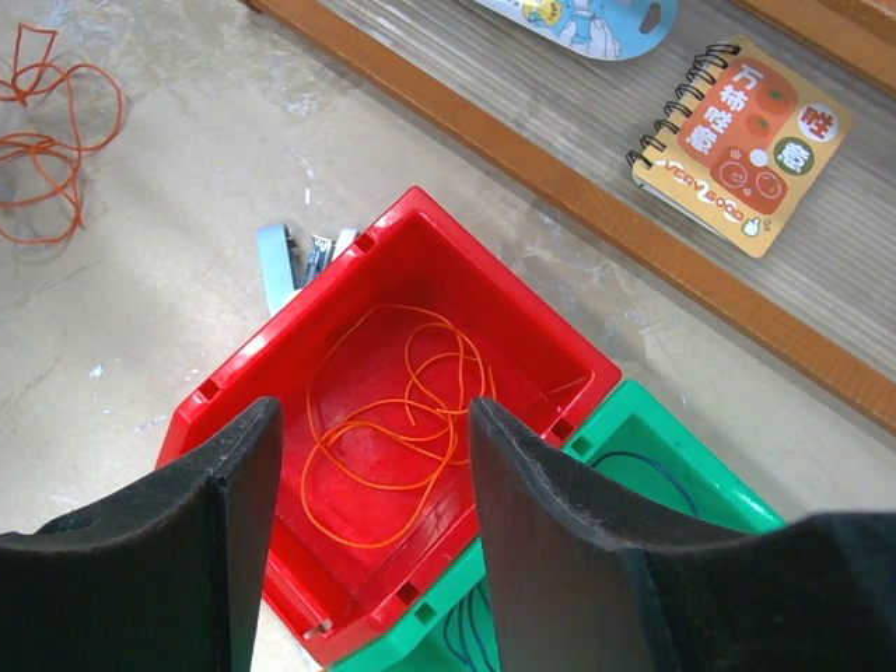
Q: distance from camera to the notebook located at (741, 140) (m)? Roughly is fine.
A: roughly 0.32 meters
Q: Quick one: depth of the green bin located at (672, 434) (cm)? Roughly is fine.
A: roughly 24 centimeters
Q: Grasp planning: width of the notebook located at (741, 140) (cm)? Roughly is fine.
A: roughly 8 centimeters
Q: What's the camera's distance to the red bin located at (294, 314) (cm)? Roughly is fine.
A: roughly 25 centimeters
